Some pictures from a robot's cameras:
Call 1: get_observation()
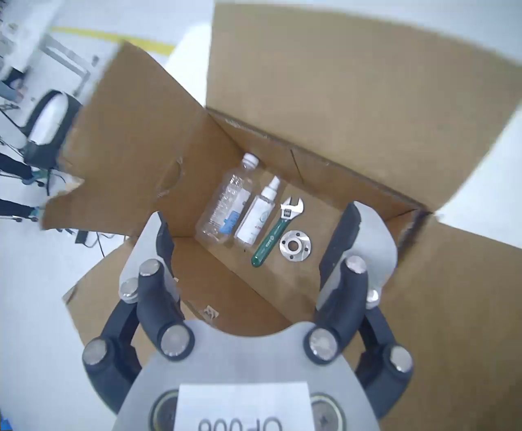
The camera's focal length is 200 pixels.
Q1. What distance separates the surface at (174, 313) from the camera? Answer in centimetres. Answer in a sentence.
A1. The surface at (174, 313) appears at a camera distance of 6.7 centimetres.

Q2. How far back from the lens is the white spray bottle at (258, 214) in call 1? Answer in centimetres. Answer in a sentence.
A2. Measured from the camera, the white spray bottle at (258, 214) in call 1 is 35.2 centimetres away.

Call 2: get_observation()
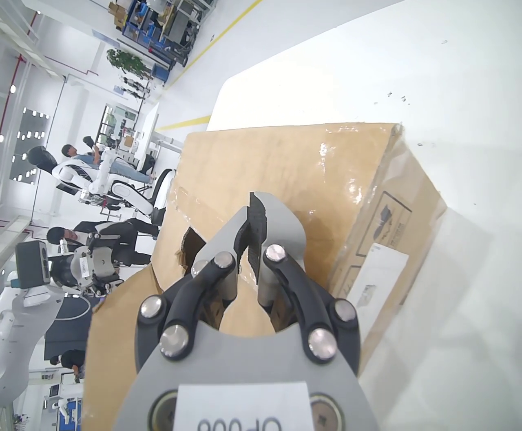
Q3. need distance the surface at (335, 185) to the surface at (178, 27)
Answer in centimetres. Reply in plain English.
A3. Straight-line distance, the surface at (335, 185) to the surface at (178, 27): 542.5 centimetres.

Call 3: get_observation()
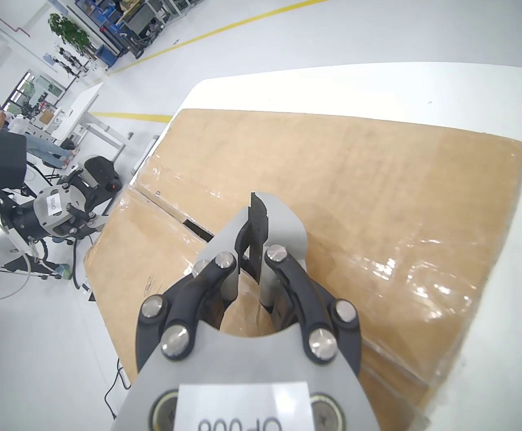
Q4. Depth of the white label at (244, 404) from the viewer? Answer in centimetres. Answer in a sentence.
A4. The camera sees the white label at (244, 404) at a depth of 4.3 centimetres.

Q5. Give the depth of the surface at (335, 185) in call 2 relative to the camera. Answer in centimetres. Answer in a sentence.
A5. From the look of it, the surface at (335, 185) in call 2 is 11.3 centimetres from the camera.

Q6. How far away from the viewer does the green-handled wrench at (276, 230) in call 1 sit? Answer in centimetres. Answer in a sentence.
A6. The z-distance from the camera to the green-handled wrench at (276, 230) in call 1 is 36.2 centimetres.

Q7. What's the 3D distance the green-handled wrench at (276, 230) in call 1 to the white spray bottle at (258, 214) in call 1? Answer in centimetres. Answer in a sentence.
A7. Between the green-handled wrench at (276, 230) in call 1 and the white spray bottle at (258, 214) in call 1, the distance is 4.7 centimetres.

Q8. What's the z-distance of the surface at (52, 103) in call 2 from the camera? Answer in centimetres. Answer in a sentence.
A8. The distance between the lens and the surface at (52, 103) in call 2 is 460.9 centimetres.

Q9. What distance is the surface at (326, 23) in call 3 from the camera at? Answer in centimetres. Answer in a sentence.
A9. Looking through the camera, the surface at (326, 23) in call 3 is about 141.1 centimetres away.

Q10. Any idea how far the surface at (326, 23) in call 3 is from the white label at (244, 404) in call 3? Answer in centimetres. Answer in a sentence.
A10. From the surface at (326, 23) in call 3 to the white label at (244, 404) in call 3 it is 209.0 centimetres.

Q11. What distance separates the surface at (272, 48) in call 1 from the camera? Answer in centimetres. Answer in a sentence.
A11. The distance from the camera to the surface at (272, 48) in call 1 is 18.7 centimetres.

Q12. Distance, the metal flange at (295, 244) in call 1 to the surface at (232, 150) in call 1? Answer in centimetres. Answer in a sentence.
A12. The metal flange at (295, 244) in call 1 and the surface at (232, 150) in call 1 are 20.7 centimetres apart.

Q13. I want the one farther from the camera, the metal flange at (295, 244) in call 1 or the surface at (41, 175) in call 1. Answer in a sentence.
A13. Between the metal flange at (295, 244) in call 1 and the surface at (41, 175) in call 1, the one lying at greater depth is the surface at (41, 175) in call 1.

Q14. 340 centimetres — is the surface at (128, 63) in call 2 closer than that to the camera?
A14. Nope.

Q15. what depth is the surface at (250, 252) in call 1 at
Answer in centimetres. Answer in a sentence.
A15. Looking through the camera, the surface at (250, 252) in call 1 is about 37.9 centimetres away.

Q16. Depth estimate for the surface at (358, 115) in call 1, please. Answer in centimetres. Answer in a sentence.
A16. The range from the camera to the surface at (358, 115) in call 1 is 16.8 centimetres.

